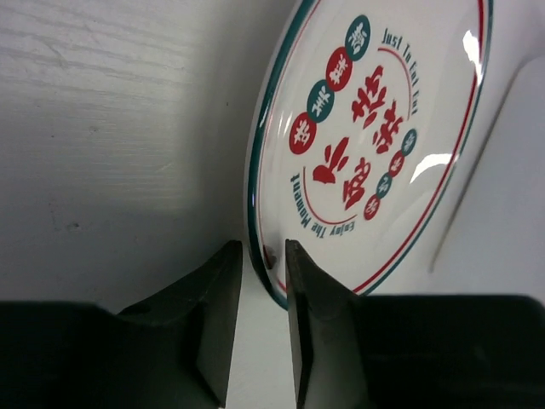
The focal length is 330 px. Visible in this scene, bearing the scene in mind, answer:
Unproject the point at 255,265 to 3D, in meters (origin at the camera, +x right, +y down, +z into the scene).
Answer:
(-0.009, 0.025, 0.147)

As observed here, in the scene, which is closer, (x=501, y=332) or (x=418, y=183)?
(x=501, y=332)

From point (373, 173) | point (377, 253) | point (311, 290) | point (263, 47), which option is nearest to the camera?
point (311, 290)

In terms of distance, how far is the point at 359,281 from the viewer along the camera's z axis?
247mm

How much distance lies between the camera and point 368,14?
0.147 meters

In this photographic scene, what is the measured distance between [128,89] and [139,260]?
0.054m

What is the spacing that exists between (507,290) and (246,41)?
354 millimetres

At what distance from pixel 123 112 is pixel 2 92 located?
1.00 inches

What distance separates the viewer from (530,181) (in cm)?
32.2

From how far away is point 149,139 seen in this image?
3.77 inches

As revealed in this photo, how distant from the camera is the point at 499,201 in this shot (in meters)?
0.341

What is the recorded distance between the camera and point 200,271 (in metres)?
0.103

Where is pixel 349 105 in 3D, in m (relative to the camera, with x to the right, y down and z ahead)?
(0.037, -0.051, 0.164)

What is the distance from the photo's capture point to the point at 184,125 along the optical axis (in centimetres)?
10.1

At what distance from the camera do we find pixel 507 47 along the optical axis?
0.253m

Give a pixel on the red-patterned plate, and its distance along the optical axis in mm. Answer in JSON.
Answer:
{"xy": [375, 128], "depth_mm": 188}

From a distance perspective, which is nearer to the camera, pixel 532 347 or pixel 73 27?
pixel 532 347
